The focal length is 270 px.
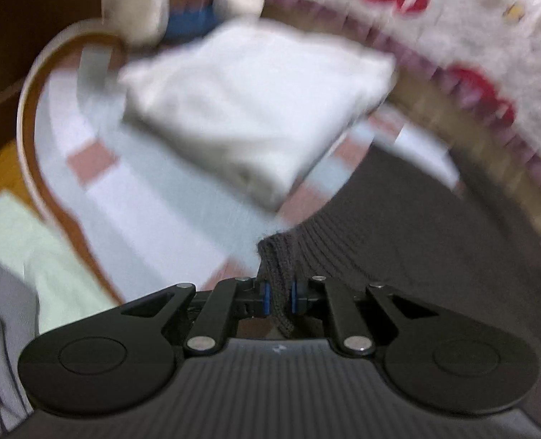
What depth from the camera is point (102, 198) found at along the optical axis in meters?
0.239

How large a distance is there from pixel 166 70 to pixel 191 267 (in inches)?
10.12

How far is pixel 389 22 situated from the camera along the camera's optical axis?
37.3cm

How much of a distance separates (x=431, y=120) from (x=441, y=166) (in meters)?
0.108

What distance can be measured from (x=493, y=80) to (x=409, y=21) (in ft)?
0.638

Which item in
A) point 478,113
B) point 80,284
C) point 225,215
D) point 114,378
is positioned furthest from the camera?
point 478,113

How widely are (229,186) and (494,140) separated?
50.9cm

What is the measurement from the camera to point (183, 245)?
0.235 m

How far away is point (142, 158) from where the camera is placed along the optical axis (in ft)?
0.907

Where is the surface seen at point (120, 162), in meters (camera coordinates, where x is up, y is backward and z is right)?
(0.063, -0.267, -0.173)

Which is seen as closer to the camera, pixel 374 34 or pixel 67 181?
pixel 67 181

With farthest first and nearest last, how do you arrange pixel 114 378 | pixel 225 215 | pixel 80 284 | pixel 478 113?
pixel 478 113, pixel 225 215, pixel 80 284, pixel 114 378

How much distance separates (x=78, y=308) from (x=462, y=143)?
2.169 feet

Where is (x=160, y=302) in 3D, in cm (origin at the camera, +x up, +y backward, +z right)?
(-2.9, -8.5, -3.9)

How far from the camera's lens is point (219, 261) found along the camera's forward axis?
0.237 m

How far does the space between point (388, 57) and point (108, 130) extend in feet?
1.668

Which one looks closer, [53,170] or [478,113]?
[53,170]

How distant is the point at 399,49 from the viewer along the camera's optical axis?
1.299 feet

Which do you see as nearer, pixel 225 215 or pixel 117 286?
pixel 117 286

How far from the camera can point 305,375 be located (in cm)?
5.1

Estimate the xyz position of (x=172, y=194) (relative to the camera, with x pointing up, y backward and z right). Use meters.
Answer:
(0.025, -0.262, -0.102)

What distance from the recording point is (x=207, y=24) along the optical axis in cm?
43.4

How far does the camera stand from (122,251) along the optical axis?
0.711 ft
